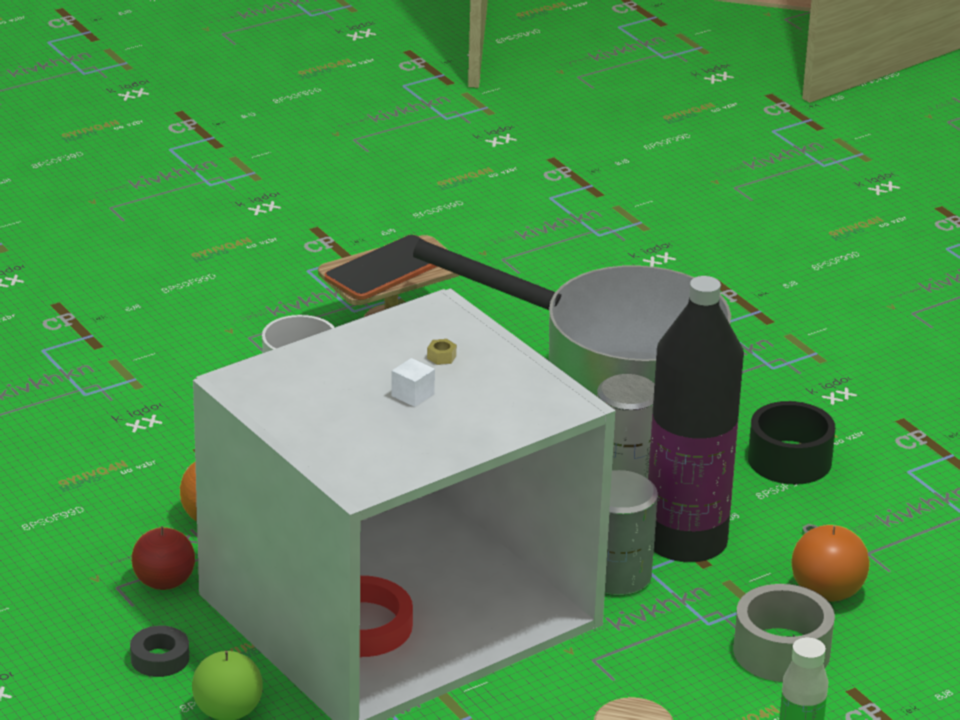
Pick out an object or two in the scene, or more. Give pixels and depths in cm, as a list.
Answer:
- phone (379,269): 350.4 cm
- nut (441,351): 301.0 cm

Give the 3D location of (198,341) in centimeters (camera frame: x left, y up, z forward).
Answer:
(32.3, 2.1, 352.3)

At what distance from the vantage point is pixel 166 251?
369.1cm

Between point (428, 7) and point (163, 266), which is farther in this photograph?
point (428, 7)

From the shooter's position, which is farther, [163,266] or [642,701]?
[163,266]

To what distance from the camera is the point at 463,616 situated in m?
3.08

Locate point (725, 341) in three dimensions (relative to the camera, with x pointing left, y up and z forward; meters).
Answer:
(-0.245, 0.018, 3.067)

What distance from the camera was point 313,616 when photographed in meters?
2.92

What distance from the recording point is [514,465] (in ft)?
10.22

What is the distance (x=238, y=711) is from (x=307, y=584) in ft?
0.46

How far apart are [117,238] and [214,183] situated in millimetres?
177

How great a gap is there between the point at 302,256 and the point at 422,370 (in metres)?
0.77

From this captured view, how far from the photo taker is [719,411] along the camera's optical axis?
309.0 cm

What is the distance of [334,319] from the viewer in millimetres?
3570

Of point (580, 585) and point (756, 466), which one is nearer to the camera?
point (580, 585)

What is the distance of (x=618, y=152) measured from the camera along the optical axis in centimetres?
392.9

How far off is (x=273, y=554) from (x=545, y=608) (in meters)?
0.31

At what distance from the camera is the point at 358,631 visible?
2.88m
